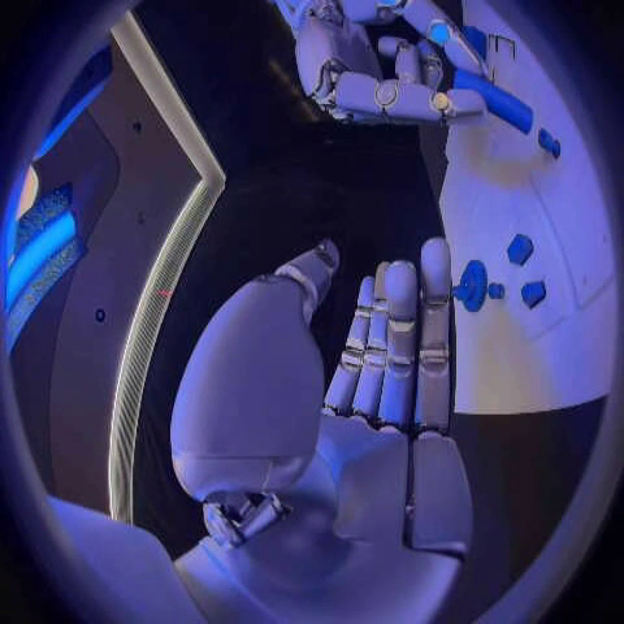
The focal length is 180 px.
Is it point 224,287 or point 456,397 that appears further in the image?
point 224,287

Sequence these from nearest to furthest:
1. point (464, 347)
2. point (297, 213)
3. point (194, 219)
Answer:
point (464, 347) → point (297, 213) → point (194, 219)

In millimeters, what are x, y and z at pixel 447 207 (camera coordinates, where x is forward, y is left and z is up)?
(281, -285, 174)

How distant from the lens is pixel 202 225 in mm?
1251

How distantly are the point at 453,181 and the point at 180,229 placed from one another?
1621 mm

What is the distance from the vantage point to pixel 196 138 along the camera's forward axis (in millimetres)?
1059

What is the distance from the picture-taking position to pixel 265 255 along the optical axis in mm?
850

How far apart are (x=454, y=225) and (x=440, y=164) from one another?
0.141 meters

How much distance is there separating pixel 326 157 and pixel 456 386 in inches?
44.18

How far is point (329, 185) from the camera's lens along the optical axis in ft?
2.771

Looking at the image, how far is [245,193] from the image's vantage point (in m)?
1.150

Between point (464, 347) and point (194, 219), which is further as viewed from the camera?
point (194, 219)

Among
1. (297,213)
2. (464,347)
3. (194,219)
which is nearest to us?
(464,347)

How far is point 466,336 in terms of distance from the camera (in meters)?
0.213

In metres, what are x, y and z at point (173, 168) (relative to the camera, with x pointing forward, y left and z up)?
(0.973, 1.128, 0.917)

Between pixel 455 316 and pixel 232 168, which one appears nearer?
pixel 455 316

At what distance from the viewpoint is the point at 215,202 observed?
1311 millimetres

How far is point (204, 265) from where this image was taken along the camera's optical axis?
105.7cm

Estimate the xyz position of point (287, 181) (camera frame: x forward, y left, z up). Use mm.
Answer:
(989, 157, 649)

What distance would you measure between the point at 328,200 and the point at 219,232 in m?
0.810

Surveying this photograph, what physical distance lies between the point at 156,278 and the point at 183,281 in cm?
22.8

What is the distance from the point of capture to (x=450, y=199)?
10.27 inches

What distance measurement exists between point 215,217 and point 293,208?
0.772 meters
